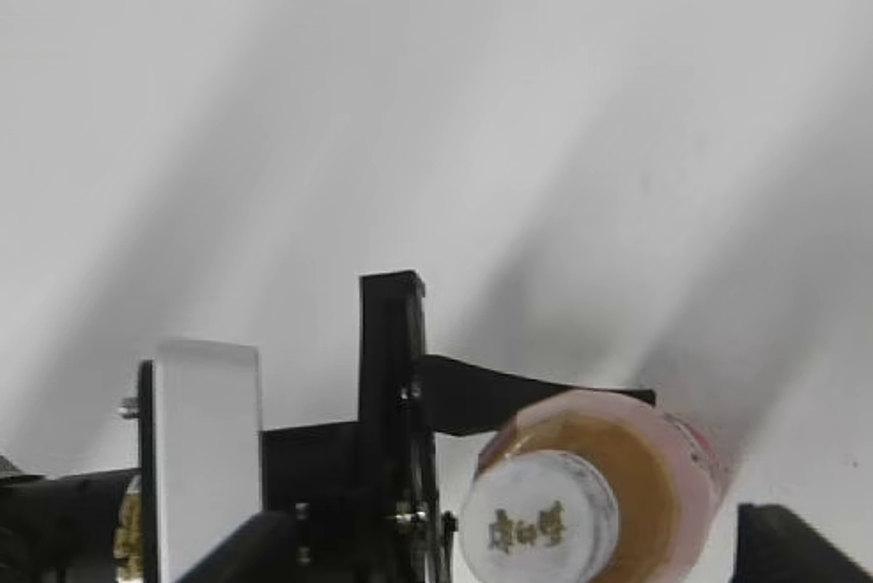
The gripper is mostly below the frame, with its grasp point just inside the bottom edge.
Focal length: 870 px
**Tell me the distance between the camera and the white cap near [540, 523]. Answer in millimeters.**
165

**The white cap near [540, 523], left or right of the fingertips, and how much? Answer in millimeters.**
right by 5

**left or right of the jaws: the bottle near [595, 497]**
right

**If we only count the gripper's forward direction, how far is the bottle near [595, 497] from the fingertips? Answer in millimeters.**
43

